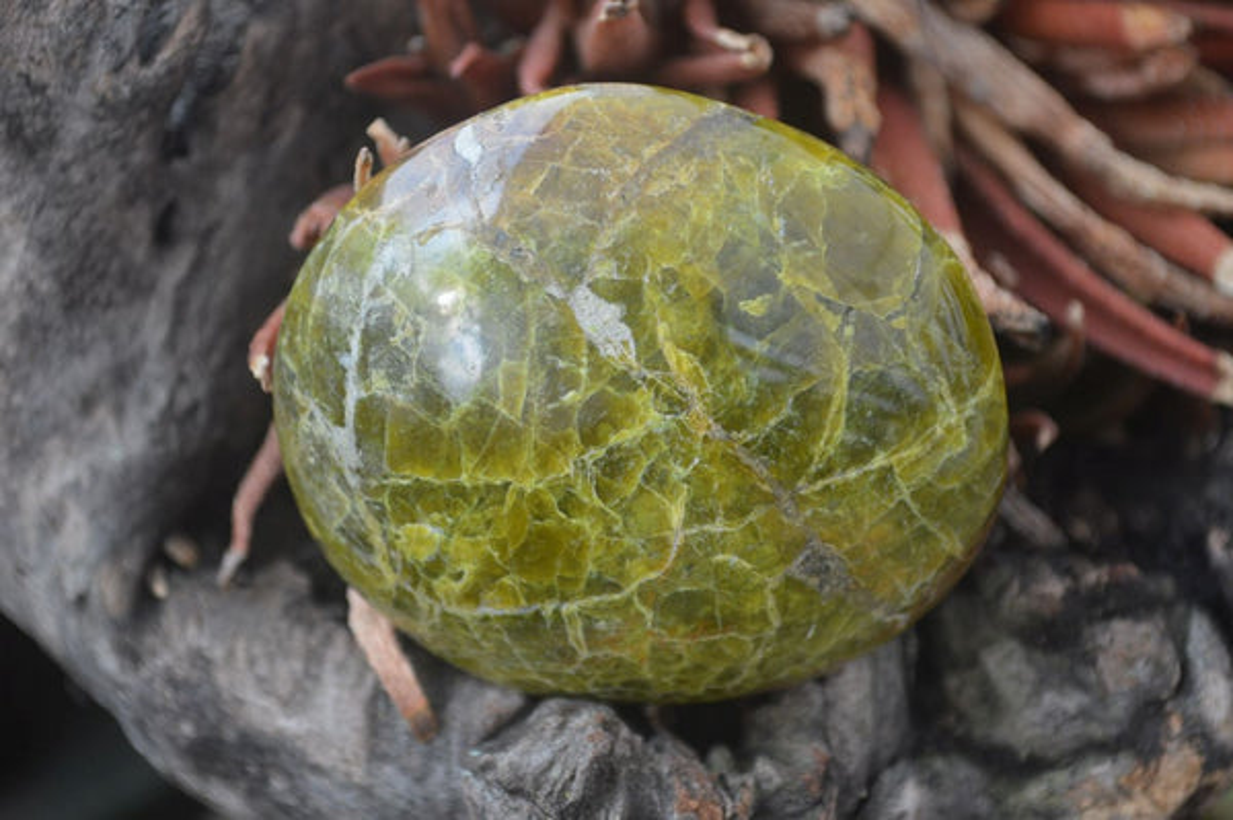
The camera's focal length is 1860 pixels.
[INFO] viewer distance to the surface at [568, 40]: 20 centimetres.
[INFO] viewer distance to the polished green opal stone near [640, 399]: 16 centimetres.
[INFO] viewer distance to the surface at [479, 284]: 16 centimetres.
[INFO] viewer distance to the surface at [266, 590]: 19 centimetres.
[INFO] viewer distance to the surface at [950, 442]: 16 centimetres.
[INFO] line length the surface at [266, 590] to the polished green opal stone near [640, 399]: 6 centimetres.
